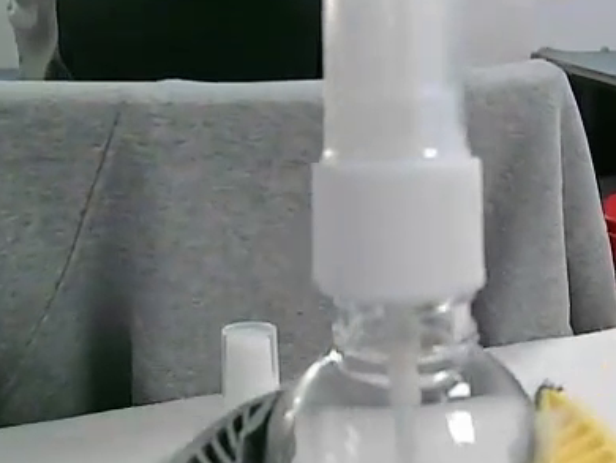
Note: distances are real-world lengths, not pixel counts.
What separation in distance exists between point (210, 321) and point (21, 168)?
0.14m

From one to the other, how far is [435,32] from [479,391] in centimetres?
5.1

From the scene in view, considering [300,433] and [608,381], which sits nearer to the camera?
[300,433]

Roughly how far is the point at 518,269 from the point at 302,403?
41.9cm

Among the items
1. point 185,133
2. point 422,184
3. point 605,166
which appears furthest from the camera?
point 605,166

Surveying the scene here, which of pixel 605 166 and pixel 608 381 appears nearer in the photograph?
pixel 608 381

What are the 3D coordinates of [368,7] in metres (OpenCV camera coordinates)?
(0.008, -0.030, 0.095)

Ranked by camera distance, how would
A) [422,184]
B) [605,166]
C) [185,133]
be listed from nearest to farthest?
[422,184]
[185,133]
[605,166]

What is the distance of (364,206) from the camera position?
9.7cm

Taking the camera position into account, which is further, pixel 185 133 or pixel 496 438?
pixel 185 133

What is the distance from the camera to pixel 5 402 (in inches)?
19.51

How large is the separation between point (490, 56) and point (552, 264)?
2.01 m

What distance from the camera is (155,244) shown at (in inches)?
17.37

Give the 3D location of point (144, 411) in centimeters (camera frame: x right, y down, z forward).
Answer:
(-10.4, 11.5, 46.3)

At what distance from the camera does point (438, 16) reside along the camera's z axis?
3.77 inches

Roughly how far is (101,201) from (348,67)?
36.4 centimetres

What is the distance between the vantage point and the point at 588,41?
2351 mm

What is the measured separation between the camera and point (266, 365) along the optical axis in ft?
0.74

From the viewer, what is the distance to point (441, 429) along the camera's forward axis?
0.319 feet

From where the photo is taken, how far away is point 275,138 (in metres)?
0.43

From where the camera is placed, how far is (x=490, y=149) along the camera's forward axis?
470 mm

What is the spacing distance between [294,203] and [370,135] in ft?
1.14

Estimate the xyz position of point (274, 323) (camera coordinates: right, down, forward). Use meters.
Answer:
(-0.022, 0.060, 0.467)
